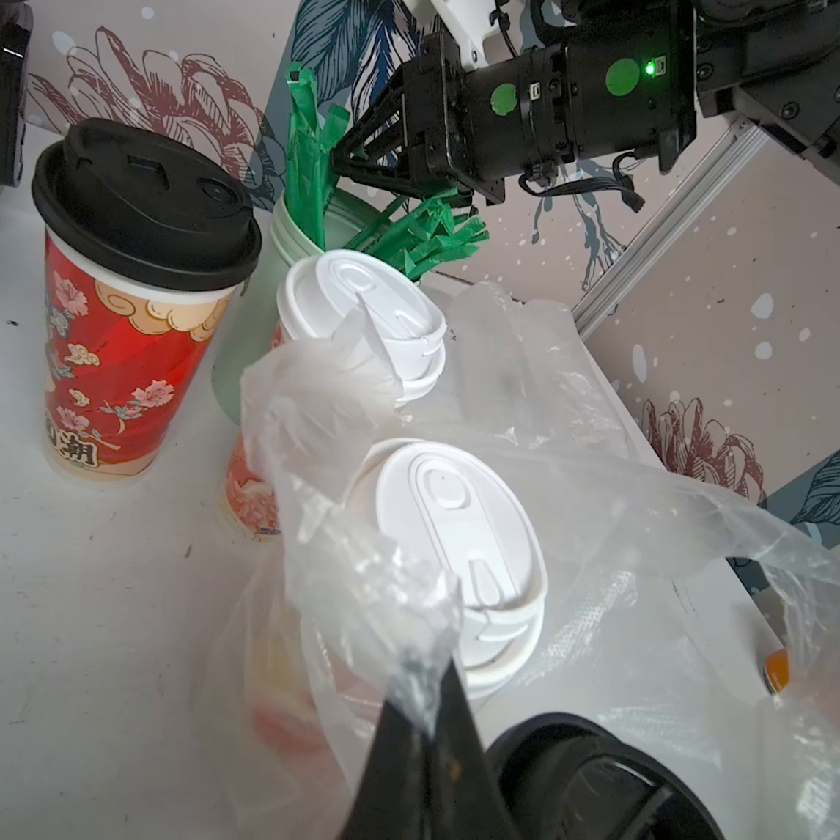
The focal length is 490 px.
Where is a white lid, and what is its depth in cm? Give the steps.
Pixel: (332, 282)
Edges: (287, 272), (443, 359)
Apparent size = sqrt((443 - 287)**2 + (359 - 272)**2) = 179 px
Real size ~ 8.4 cm
Depth = focal length * real size / apparent size = 490 * 8.4 / 179 = 23.0 cm
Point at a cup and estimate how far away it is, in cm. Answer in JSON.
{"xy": [152, 227], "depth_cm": 18.8}
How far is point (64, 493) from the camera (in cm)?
28.3
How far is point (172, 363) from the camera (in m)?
0.237
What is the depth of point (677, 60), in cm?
22.4
